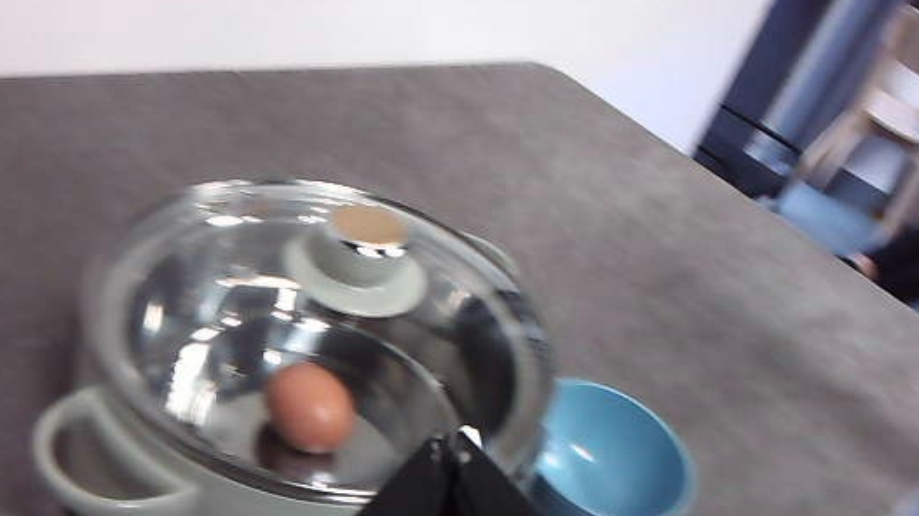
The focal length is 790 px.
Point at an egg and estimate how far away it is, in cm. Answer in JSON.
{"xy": [309, 405], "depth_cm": 42.4}
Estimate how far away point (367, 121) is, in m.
0.89
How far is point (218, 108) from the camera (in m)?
0.82
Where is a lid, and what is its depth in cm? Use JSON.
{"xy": [245, 279], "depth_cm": 46.3}
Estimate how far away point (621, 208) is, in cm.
90.5
